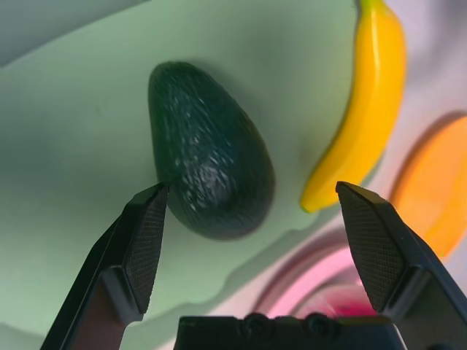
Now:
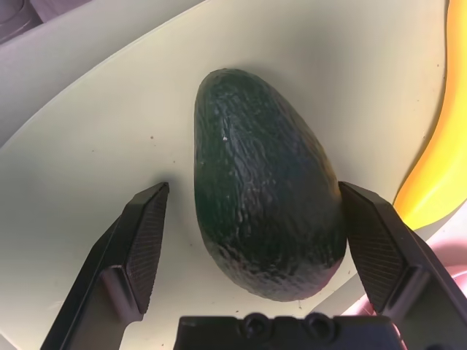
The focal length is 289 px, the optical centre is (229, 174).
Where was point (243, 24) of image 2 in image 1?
[194, 17]
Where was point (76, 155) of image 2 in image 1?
[34, 114]
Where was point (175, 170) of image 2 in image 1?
[125, 137]
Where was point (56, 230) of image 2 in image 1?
[9, 180]
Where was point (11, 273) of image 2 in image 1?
out of view
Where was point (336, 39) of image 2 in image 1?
[273, 41]
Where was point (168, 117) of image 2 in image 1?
[123, 90]
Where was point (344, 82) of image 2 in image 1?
[278, 78]
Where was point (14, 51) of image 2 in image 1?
out of view
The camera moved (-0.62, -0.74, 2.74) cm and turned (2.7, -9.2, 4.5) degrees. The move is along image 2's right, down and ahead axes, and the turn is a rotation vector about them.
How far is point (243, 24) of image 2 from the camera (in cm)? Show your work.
In image 1: (194, 17)
Lens distortion: small
Without the rotation = (194, 17) rotated by (-2.7, 9.2, -4.5) degrees = (230, 37)
Shift in x = 230 - 243 = -13 px
Pixels from centre = 230 - 229 = 1 px
Depth = (focal length × move right - pixels from centre × move ahead) / shift = (289 × (-0.62) - 1 × 2.74) / (-13) = (-179.18 - 2.74) / (-13) = -181.92 / (-13) = 14.0 cm
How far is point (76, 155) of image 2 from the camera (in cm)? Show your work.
In image 1: (34, 114)
Lens distortion: small
Without the rotation = (34, 114) rotated by (-2.7, 9.2, -4.5) degrees = (93, 145)
Shift in x = 93 - 76 = 17 px
Pixels from centre = 93 - 229 = -136 px
Depth = (focal length × move right - pixels from centre × move ahead) / shift = (289 × (-0.62) - (-136) × 2.74) / 17 = (-179.18 - (-372.64)) / 17 = 193.46 / 17 = 11.4 cm
